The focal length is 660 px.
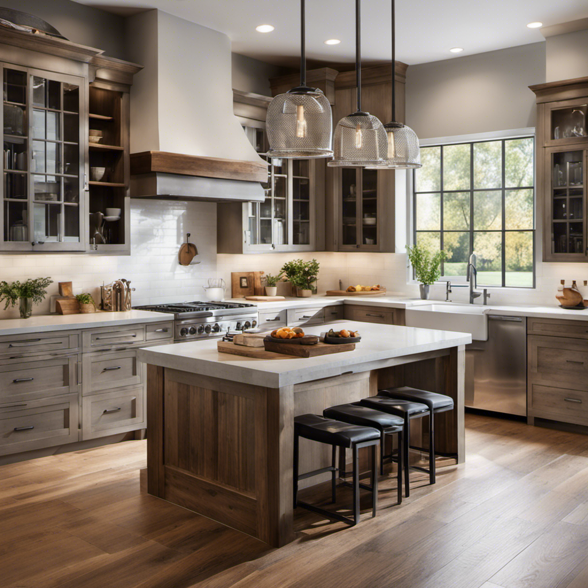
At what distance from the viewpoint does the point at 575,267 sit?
6.12 metres

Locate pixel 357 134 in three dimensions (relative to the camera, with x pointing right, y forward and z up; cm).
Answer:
(32, 337, 81)

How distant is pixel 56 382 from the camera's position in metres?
4.80

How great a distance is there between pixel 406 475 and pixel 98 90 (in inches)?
160

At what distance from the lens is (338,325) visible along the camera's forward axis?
4.96 metres

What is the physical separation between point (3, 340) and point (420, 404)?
111 inches

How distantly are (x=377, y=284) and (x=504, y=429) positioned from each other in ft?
8.23

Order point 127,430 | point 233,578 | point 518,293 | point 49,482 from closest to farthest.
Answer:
point 233,578
point 49,482
point 127,430
point 518,293

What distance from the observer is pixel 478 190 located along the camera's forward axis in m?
6.83

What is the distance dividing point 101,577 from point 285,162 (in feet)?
16.1

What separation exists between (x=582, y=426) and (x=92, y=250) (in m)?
4.32

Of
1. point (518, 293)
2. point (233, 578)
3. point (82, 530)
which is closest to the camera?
point (233, 578)

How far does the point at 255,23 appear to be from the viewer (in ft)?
19.2

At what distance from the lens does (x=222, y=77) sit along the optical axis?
6.21m

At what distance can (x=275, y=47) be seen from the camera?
6.59 metres

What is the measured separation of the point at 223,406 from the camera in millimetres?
3598

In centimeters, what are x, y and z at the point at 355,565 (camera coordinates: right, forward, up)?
(29, 310, -128)

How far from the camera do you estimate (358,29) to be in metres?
3.38

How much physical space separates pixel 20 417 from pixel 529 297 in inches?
182

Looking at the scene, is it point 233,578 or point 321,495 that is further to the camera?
point 321,495

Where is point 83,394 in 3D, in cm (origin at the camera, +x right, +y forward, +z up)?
(-158, 495, -76)

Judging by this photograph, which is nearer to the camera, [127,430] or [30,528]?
[30,528]
